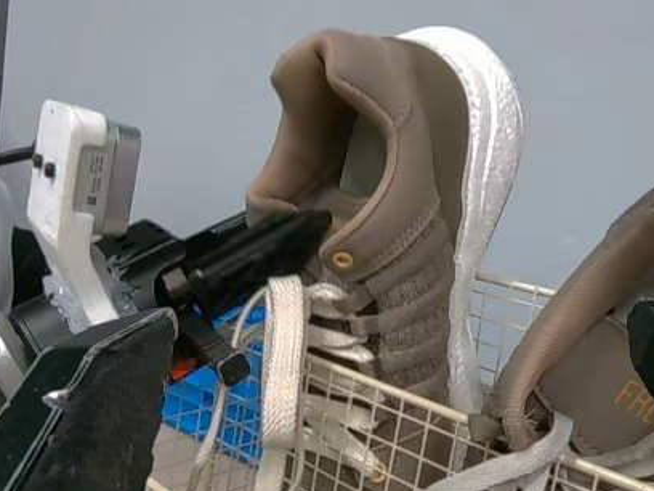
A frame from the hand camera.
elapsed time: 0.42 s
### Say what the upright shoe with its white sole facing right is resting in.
It is resting in a wire basket.

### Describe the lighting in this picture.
Fairly even and bright

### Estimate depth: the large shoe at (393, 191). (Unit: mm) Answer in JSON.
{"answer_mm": 223}

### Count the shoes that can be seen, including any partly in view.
There are two shoes in view.

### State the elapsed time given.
0.42 s

